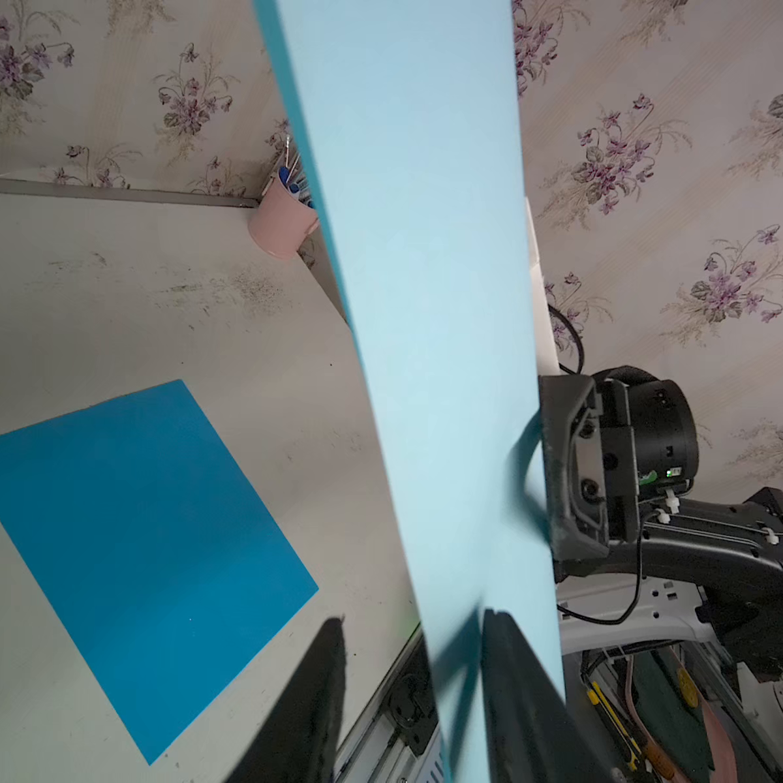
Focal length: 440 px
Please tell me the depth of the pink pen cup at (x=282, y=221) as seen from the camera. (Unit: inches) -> 30.1 inches
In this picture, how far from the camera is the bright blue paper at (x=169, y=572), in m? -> 0.435 meters
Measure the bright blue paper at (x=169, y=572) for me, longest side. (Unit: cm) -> 29.7 centimeters
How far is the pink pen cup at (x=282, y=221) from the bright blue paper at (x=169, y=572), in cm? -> 55.0 centimeters
